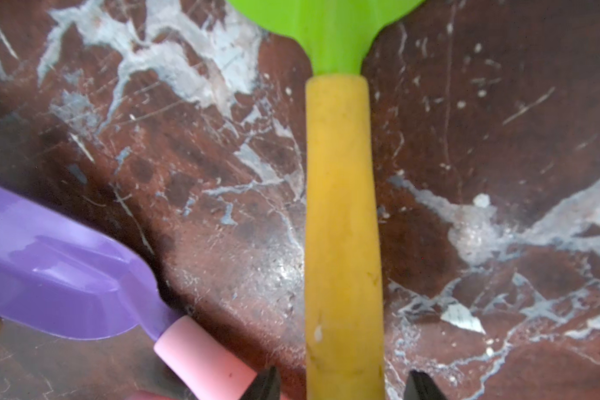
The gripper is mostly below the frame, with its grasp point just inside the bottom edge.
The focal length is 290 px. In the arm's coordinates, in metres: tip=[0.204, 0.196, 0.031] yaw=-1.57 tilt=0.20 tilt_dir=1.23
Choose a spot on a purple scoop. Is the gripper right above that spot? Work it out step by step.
Purple scoop: pixel (24, 263)
Spot straight below the gripper: (342, 383)
Gap right in the image ~ -0.133 m
Gap up in the image ~ 0.020 m
Image right, in the arm's axes = (cos(yaw), sin(yaw)) = (cos(-1.57), sin(-1.57)) = (0.001, -1.000)
Image up, in the arm's axes = (-sin(yaw), cos(yaw)) = (1.000, 0.001)
Move = gap right * image right + gap up * image up = -0.133 * (0.001, -1.000) + 0.020 * (1.000, 0.001) = (0.020, 0.133) m
New position = tip + move = (0.204, 0.196) + (0.020, 0.133) = (0.224, 0.329) m
Distance to move = sqrt(0.020**2 + 0.133**2) = 0.134 m
Lined up (within 0.02 m)? 0.134 >= 0.02, so no
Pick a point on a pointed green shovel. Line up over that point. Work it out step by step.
Pointed green shovel: pixel (325, 0)
Spot straight below the gripper: (342, 383)
Gap right in the image ~ -0.009 m
Gap up in the image ~ 0.102 m
Image right, in the arm's axes = (cos(yaw), sin(yaw)) = (cos(-1.57), sin(-1.57)) = (0.001, -1.000)
Image up, in the arm's axes = (-sin(yaw), cos(yaw)) = (1.000, 0.001)
Move = gap right * image right + gap up * image up = -0.009 * (0.001, -1.000) + 0.102 * (1.000, 0.001) = (0.102, 0.009) m
New position = tip + move = (0.204, 0.196) + (0.102, 0.009) = (0.306, 0.205) m
Distance to move = sqrt(0.102**2 + 0.009**2) = 0.102 m
Lined up already (within 0.02 m)? 0.102 >= 0.02, so no
